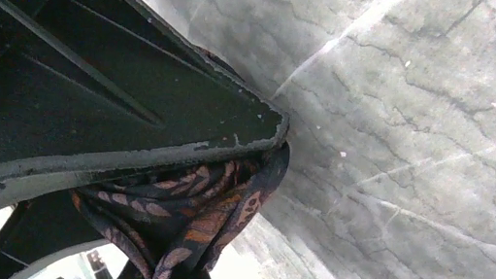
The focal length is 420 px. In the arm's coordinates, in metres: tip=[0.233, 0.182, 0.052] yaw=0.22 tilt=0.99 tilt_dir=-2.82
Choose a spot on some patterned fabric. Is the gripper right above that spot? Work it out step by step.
Patterned fabric: at (172, 214)
Where the gripper would land: (266, 199)
Error right in the picture ~ 0.007 m (measured in the arm's xy plane; from this camera angle, the point appears left of the landing spot)
Error up in the picture ~ 0.036 m (measured in the arm's xy plane; from this camera angle, the point appears below the landing spot)
Picture right, in the arm's axes = (cos(yaw), sin(yaw)) = (cos(0.22), sin(0.22)) = (0.976, 0.218)
Picture up, in the arm's axes = (-sin(yaw), cos(yaw)) = (-0.218, 0.976)
Move = error right * picture right + error up * picture up = 0.007 * (0.976, 0.218) + 0.036 * (-0.218, 0.976) = (-0.001, 0.037) m
Target = tip + move = (0.233, 0.182) + (-0.001, 0.037) = (0.232, 0.219) m
Length of the move = sqrt((-0.001)**2 + 0.037**2) = 0.037 m
Lined up (within 0.02 m)? 0.037 >= 0.02, so no
